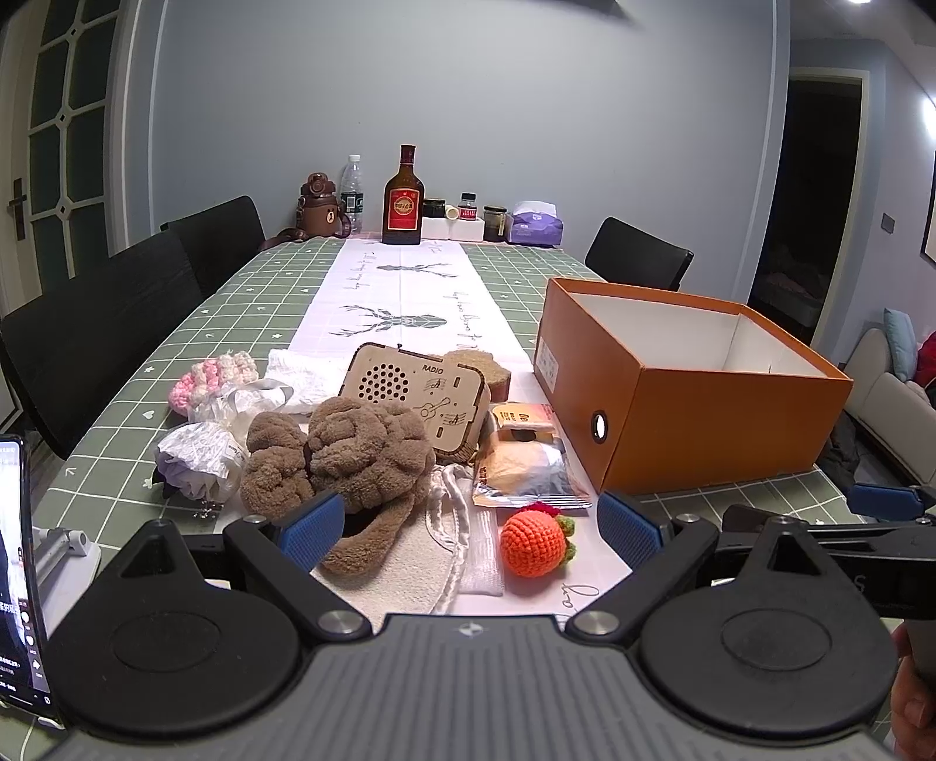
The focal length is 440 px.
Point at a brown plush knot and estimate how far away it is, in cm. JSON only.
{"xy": [350, 450], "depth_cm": 25.0}
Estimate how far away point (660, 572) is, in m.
0.07
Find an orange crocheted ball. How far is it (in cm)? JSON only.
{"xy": [534, 541], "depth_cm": 24.5}
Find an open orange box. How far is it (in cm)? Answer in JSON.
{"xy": [702, 427], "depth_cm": 31.2}
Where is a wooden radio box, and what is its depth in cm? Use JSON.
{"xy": [420, 397], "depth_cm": 33.8}
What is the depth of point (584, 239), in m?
1.28
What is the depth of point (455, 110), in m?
1.02
